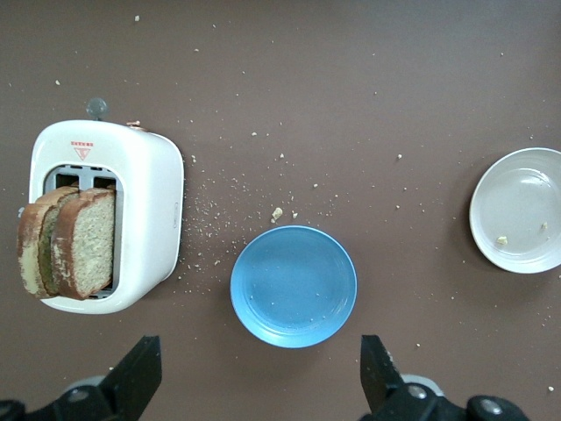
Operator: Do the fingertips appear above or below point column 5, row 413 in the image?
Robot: above
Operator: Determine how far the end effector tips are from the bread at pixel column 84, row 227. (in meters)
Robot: 0.250 meters
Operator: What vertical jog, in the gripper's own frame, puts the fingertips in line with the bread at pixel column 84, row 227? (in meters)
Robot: up: 0.035 meters
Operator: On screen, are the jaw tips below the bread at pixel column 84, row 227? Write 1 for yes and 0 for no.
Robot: 1
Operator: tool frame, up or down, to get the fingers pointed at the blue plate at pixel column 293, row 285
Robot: down
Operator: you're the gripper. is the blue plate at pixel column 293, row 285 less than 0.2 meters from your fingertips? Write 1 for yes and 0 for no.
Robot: 0
